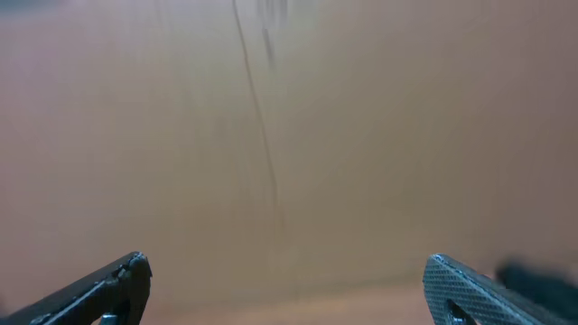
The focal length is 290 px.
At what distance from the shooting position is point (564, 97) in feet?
1.748

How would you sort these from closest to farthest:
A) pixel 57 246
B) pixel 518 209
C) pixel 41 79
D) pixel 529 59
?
pixel 529 59, pixel 518 209, pixel 41 79, pixel 57 246

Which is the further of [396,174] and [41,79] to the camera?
[41,79]

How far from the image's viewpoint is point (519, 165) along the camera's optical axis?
0.565m

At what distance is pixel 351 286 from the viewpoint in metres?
0.648

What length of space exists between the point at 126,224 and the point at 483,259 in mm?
794

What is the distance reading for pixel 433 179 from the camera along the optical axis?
23.18 inches

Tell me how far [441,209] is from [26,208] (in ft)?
3.162

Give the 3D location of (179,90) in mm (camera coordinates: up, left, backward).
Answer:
(148, 224, -612)

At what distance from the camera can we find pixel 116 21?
59.9cm

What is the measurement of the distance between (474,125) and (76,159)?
2.814 ft

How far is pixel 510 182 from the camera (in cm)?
57.3

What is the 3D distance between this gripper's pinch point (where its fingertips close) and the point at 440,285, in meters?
0.046

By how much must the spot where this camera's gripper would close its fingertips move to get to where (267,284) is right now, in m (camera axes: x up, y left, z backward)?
(-0.248, 0.042, -0.573)

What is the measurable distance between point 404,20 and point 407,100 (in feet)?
0.481

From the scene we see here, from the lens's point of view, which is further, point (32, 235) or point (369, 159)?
point (32, 235)

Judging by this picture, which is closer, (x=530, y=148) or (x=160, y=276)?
(x=530, y=148)

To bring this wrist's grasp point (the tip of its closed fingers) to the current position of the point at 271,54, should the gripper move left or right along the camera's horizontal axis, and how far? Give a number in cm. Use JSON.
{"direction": "left", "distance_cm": 2.9}

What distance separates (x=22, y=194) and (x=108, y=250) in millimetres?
251

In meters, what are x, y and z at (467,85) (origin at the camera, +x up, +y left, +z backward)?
(0.143, -0.341, -0.548)

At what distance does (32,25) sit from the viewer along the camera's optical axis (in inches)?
24.45

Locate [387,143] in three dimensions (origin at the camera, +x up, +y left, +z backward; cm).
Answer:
(3.6, -20.3, -58.5)

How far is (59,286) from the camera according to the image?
0.750 meters

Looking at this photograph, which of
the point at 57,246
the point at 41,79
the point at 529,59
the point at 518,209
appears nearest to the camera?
the point at 529,59

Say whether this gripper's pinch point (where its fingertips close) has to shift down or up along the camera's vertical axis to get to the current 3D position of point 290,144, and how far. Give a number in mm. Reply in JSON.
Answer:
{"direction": "up", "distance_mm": 69}

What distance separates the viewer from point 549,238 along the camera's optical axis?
0.583 metres

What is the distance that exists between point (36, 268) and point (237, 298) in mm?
532
